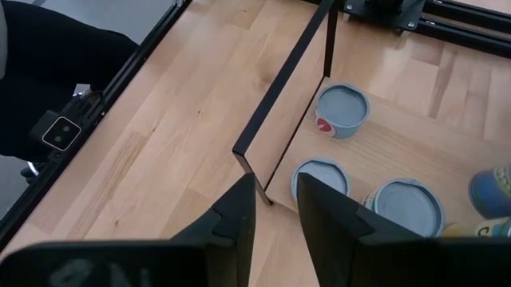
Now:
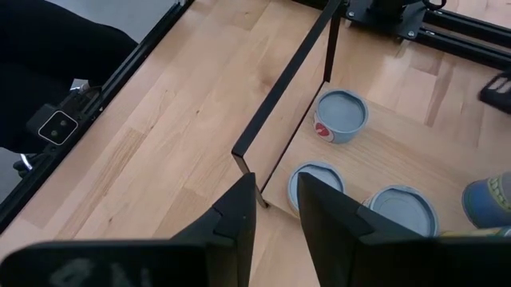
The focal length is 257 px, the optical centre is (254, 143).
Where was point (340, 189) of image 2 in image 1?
[343, 185]
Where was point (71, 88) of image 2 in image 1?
[73, 95]
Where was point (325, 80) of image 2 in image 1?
[325, 76]
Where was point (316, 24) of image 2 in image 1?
[313, 19]
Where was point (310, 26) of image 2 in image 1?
[308, 21]
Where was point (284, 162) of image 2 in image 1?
[287, 159]
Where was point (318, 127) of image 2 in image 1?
[319, 122]
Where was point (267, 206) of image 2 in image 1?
[272, 204]
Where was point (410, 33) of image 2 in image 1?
[410, 24]
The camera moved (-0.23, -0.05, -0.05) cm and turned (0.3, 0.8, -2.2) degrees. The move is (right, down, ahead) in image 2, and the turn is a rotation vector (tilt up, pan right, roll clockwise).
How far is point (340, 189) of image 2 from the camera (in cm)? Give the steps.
Match in image 1: (343, 185)
Lens distortion: small
With the camera's turn undone = (343, 185) rotated by (-0.3, -0.8, 2.2) degrees = (337, 189)
Parallax in x = 337 - 340 = -3 px, too small to triangulate
Depth ≈ 29.3 cm
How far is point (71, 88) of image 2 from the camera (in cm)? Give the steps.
Match in image 1: (73, 95)
Lens distortion: small
With the camera's turn undone = (73, 95) rotated by (-0.3, -0.8, 2.2) degrees = (70, 89)
Parallax in x = 70 - 71 = -1 px, too small to triangulate
Depth ≈ 78.2 cm
